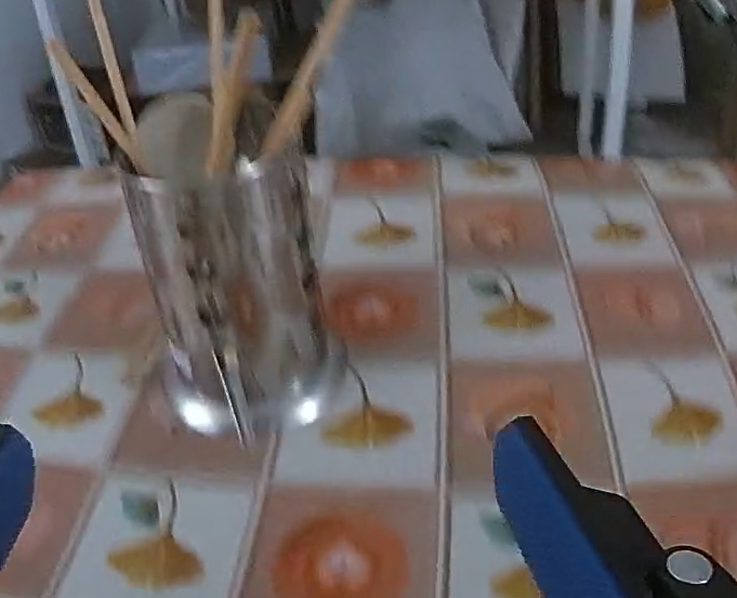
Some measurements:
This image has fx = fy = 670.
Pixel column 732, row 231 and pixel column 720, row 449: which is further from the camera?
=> pixel column 732, row 231
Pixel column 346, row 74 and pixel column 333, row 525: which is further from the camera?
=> pixel column 346, row 74
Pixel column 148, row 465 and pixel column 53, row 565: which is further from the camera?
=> pixel column 148, row 465
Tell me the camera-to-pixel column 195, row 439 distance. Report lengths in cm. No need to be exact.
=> ~37 centimeters
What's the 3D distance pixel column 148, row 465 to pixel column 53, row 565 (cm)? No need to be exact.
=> ~8 centimeters
